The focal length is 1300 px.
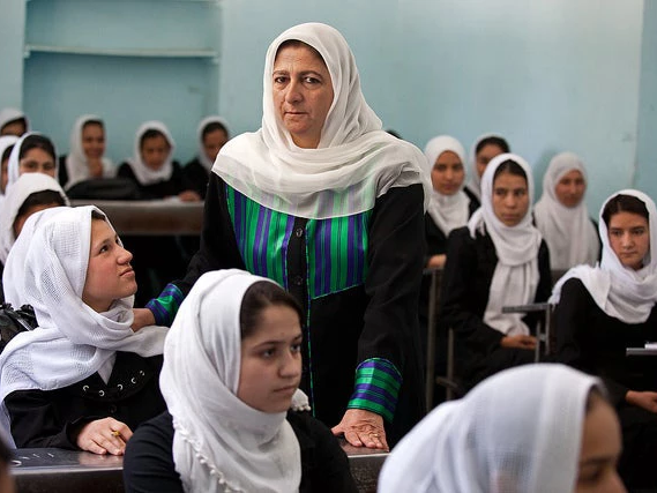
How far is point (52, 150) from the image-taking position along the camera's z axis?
19.6 ft

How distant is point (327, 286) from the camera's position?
2.82 metres

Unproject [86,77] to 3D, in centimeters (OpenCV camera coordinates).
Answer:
(-176, -122, 941)

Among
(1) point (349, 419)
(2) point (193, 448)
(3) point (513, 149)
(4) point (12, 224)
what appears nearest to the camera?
(2) point (193, 448)

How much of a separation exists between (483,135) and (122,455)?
5889 millimetres

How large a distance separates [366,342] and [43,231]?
0.80m

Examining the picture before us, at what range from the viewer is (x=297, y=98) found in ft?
9.21

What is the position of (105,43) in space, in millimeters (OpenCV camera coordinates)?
(-1603, -1462, 9318)

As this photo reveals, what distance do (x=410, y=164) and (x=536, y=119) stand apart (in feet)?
17.2

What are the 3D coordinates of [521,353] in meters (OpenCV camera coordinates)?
(0.78, 0.44, 5.27)

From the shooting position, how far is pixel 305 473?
7.12 ft

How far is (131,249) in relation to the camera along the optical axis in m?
7.19

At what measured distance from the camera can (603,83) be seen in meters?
7.15

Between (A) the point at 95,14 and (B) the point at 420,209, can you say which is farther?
(A) the point at 95,14

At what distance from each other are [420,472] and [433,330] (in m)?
4.09

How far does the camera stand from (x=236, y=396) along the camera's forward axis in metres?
2.03

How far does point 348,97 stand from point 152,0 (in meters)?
6.75

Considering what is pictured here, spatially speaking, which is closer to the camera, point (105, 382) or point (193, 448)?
point (193, 448)

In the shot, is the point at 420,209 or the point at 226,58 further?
the point at 226,58

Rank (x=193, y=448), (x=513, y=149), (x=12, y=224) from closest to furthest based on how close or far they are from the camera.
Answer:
(x=193, y=448)
(x=12, y=224)
(x=513, y=149)

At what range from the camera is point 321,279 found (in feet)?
9.23

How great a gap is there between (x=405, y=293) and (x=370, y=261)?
145mm

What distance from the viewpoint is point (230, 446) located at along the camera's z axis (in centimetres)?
205
